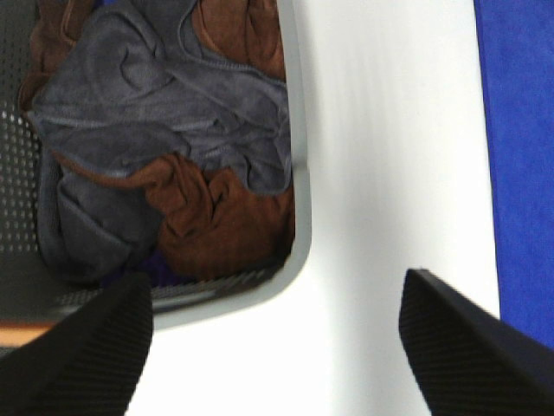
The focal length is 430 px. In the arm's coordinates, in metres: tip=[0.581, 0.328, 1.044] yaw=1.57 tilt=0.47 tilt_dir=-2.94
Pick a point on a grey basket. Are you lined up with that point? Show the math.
Grey basket: pixel (299, 217)
Where the gripper would land: (292, 266)
Offset right in the image ≈ 0.003 m
Offset up in the image ≈ 0.028 m
Image right, in the arm's axes = (cos(yaw), sin(yaw)) = (cos(1.57), sin(1.57)) = (0.001, 1.000)
Image up, in the arm's axes = (-sin(yaw), cos(yaw)) = (-1.000, 0.001)
Move = offset right · image right + offset up · image up = 0.003 · (0.001, 1.000) + 0.028 · (-1.000, 0.001) = (-0.028, 0.003) m
Goal = tip + move = (0.581, 0.328) + (-0.028, 0.003) = (0.553, 0.331) m
Distance to move = √((-0.028)² + 0.003²) = 0.028 m
Lined up (within 0.02 m)? 0.028 ≥ 0.02, so no
